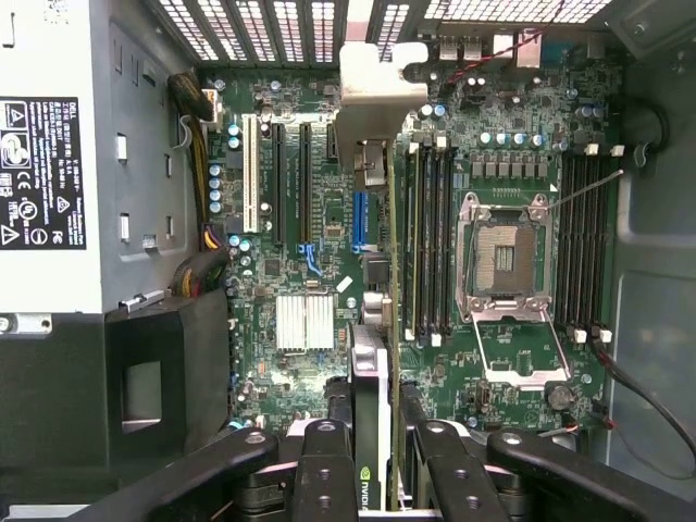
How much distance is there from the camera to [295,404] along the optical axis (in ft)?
1.128

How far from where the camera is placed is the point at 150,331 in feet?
0.675

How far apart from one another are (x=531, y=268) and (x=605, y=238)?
0.207 ft

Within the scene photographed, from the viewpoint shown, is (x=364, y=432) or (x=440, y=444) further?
(x=364, y=432)

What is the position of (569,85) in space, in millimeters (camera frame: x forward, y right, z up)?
(331, 174, 142)

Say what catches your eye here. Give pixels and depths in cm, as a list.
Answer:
- open CPU socket [506, 256]: 33.9 cm
- gpu [370, 402]: 13.3 cm

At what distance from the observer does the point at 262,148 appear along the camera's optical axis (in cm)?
32.5

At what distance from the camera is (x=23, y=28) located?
0.576ft

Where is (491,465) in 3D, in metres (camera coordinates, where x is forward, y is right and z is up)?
(0.097, 0.033, -0.046)

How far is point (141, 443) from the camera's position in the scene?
0.205 m

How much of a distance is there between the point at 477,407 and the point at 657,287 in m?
0.159

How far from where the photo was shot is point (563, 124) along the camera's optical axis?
33.3 centimetres

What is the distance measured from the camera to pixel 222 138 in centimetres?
32.3

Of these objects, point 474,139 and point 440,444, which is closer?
point 440,444

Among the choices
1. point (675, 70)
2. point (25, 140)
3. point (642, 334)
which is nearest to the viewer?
point (25, 140)

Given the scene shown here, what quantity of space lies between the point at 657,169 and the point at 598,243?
65mm

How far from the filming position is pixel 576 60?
324 mm

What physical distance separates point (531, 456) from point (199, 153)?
285mm
